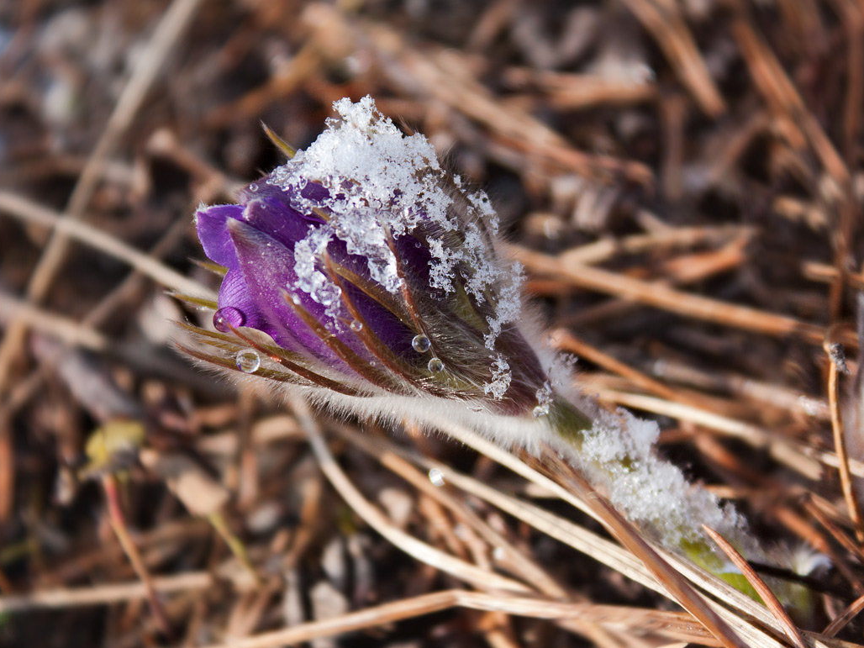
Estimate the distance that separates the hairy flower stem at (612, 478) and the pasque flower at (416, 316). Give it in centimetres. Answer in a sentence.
It comes to 2.6 cm.
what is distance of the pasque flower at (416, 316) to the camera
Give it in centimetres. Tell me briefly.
Estimated at 8.0 cm.
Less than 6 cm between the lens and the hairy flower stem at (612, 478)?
No.
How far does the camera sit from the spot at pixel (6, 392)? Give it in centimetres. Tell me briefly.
13.1 cm or so.
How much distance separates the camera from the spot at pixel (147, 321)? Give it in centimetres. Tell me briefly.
Estimated at 13.2 cm.
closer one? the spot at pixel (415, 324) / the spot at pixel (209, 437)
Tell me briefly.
Should be the spot at pixel (415, 324).
